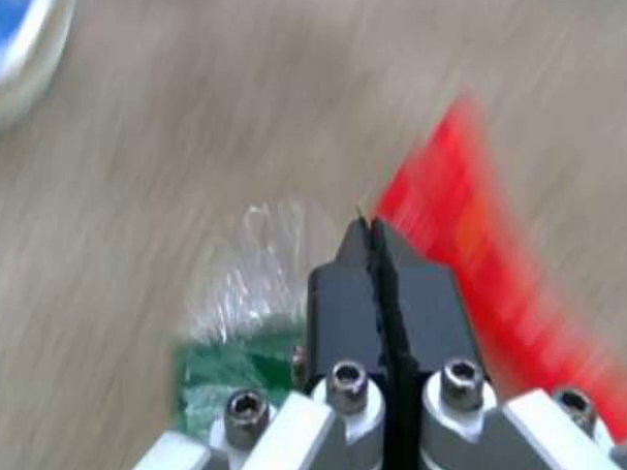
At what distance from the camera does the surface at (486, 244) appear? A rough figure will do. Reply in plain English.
10 inches, roughly.

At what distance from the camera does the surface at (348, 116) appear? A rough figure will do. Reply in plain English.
14 inches, roughly.

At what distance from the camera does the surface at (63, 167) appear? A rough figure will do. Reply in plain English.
14 inches, roughly.

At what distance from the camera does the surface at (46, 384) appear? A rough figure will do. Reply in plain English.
11 inches, roughly.

